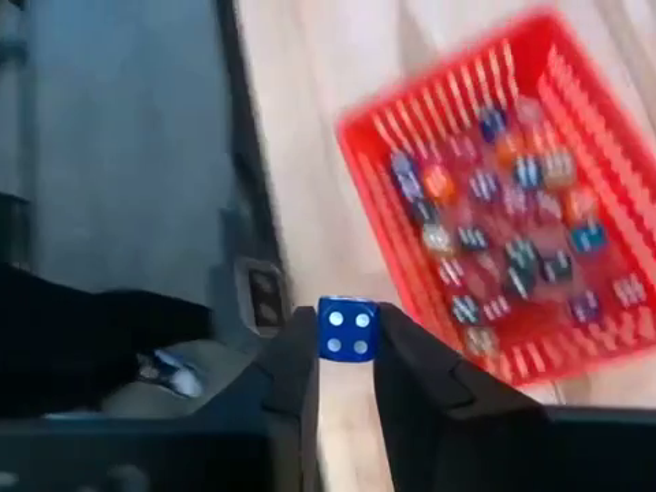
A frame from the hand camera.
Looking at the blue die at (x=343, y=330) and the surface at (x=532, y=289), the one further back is the surface at (x=532, y=289).
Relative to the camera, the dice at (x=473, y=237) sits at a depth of 24.9 centimetres.
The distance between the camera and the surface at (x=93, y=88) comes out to 131.3 centimetres.
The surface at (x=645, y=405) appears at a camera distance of 21.6 centimetres.
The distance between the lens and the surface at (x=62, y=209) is 128.7 centimetres.
